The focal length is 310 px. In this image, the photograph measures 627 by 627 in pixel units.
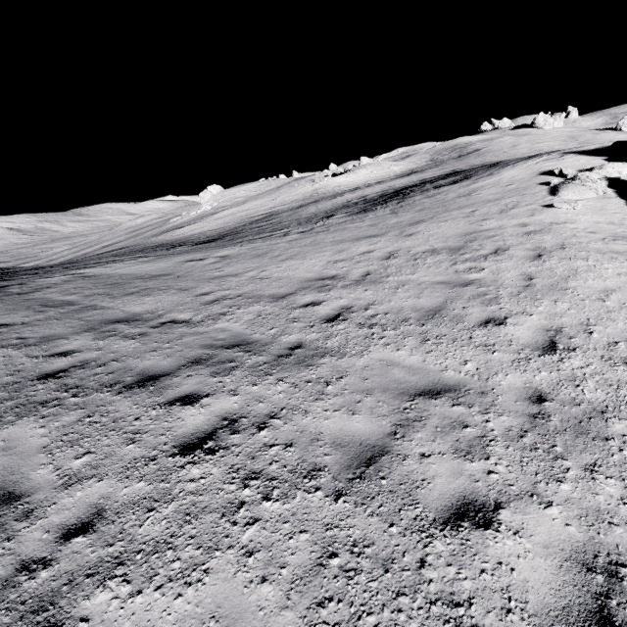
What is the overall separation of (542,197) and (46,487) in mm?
16764

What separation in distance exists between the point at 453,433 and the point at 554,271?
19.4 ft

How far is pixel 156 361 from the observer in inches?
252

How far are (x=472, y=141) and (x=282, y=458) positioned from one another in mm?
65946

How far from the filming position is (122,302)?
34.6 feet

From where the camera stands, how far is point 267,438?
13.8 feet

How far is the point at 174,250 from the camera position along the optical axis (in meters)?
23.1

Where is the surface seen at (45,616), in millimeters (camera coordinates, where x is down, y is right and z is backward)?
(2495, -2205, -2580)

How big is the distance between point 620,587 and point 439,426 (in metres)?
1.96

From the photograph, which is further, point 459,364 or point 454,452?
point 459,364

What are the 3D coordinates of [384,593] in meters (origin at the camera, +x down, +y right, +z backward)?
(2.29, 0.58, -2.56)

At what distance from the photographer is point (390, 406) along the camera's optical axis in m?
4.60

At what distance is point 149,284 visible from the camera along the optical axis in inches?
493

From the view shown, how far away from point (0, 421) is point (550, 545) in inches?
286

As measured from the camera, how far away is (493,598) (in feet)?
8.14

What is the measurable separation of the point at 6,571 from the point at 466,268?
9.76m

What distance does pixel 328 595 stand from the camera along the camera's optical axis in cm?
258

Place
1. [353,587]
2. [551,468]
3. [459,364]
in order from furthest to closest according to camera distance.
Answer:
1. [459,364]
2. [551,468]
3. [353,587]

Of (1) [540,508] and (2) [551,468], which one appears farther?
(2) [551,468]

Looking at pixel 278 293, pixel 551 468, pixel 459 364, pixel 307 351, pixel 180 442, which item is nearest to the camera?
pixel 551 468

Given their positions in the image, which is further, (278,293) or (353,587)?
(278,293)

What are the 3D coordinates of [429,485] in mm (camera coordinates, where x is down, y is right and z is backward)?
(1865, 1259, -3400)

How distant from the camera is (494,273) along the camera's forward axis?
26.4 feet
